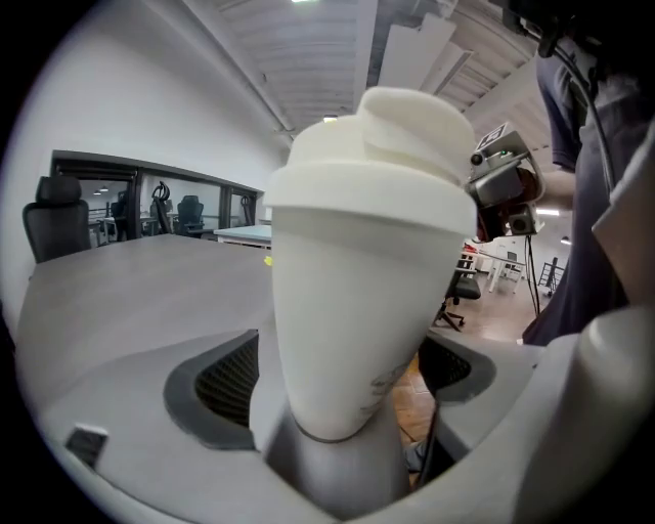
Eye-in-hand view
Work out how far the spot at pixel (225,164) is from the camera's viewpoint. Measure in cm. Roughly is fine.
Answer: The depth is 178 centimeters.
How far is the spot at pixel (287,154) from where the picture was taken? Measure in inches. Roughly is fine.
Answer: Its depth is about 138 inches.
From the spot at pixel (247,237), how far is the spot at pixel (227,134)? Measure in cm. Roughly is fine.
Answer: It's about 206 centimeters.
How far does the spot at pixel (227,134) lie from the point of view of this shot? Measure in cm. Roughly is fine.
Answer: It's 161 centimeters away.
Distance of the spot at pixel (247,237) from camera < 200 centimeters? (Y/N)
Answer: Y
